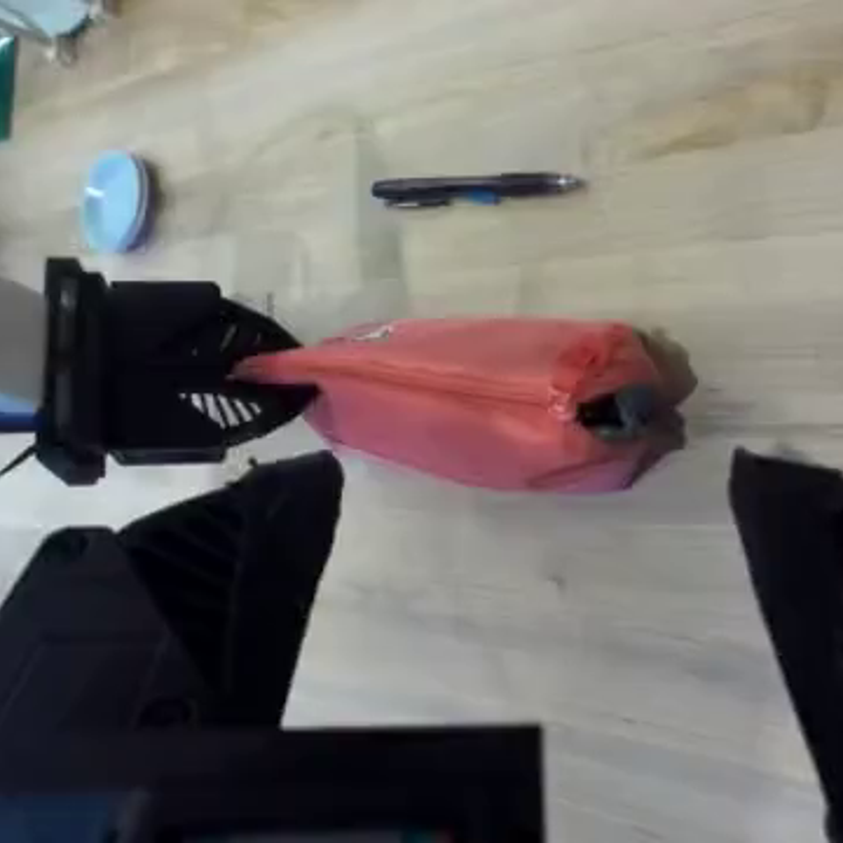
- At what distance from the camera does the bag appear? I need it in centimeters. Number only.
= 36.7
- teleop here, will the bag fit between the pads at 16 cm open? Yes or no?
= Yes.
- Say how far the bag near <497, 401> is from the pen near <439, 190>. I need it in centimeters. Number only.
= 17.7
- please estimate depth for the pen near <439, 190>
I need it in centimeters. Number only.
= 49.0
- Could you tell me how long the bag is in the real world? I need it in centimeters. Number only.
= 19.1
